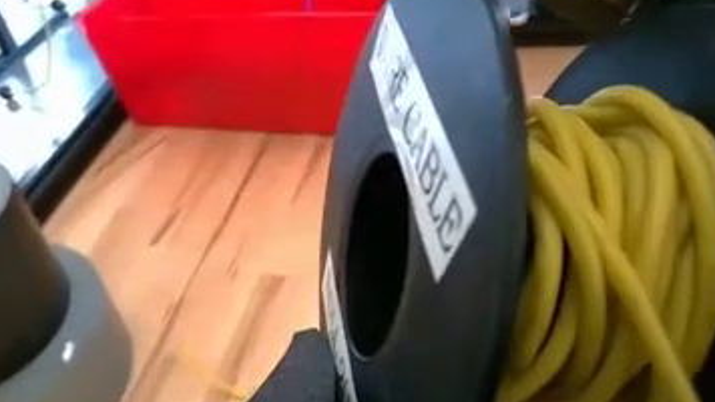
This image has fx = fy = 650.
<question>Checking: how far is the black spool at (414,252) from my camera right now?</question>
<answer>It's about 2.8 inches away.</answer>
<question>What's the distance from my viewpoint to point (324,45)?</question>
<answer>It's roughly 17.9 inches from the lens.</answer>
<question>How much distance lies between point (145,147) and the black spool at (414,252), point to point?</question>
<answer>Just about 19.8 inches.</answer>
